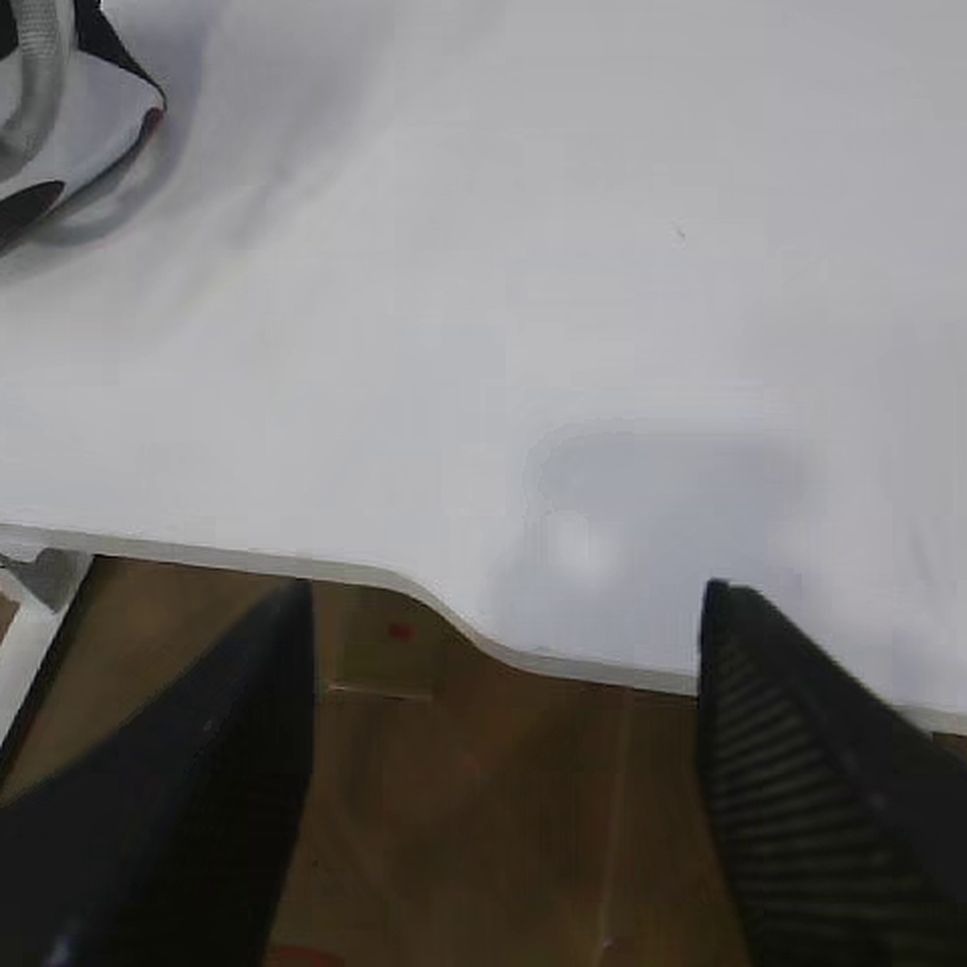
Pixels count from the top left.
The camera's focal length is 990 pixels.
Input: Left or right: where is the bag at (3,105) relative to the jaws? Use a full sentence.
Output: To grasp the bag at (3,105), the jaws have to slide left.
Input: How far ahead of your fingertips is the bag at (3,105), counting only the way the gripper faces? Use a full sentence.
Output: Only counting the approach direction, the bag at (3,105) is forward of the fingertip plane by 322 millimeters.
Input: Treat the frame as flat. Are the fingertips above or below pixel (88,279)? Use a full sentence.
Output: The fingertips appear below pixel (88,279) in the frame.
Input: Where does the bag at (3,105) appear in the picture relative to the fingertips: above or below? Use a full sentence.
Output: The bag at (3,105) appears above the fingertips in the picture.
